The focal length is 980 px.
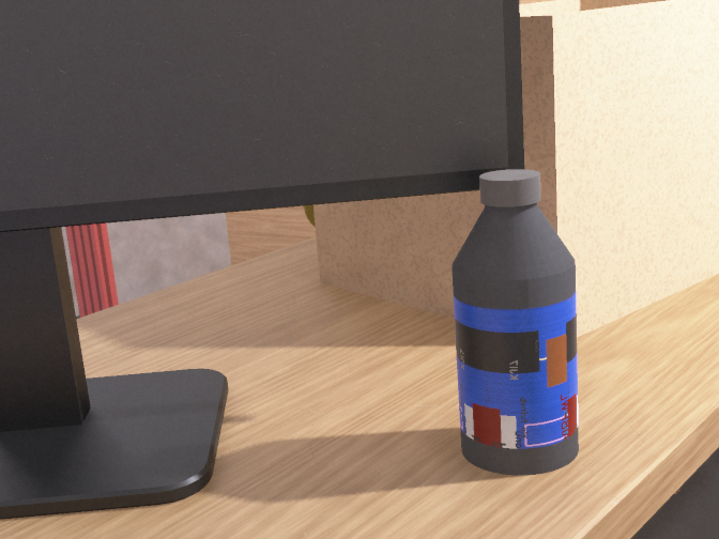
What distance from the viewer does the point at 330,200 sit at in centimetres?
54.4

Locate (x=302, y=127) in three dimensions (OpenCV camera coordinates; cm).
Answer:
(-3.1, -7.7, 53.2)

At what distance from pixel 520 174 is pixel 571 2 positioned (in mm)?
599

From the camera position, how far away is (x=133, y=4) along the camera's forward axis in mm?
510

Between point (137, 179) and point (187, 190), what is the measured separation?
28mm

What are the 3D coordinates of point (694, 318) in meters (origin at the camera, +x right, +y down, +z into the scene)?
(0.240, 0.035, 0.708)

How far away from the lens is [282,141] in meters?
0.533

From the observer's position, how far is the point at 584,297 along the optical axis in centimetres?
68.7

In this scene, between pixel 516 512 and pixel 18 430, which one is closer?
pixel 516 512

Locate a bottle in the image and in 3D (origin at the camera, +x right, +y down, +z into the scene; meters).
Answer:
[516, 334], at (0.077, 0.032, 0.482)

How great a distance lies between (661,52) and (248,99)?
0.333m

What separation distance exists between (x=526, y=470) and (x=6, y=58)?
0.345 metres

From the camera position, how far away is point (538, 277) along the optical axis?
1.558 feet

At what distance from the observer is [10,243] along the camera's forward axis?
549 mm

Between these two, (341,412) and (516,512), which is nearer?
(516,512)

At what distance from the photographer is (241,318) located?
78.8 cm

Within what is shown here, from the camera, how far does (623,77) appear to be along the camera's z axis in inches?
26.67
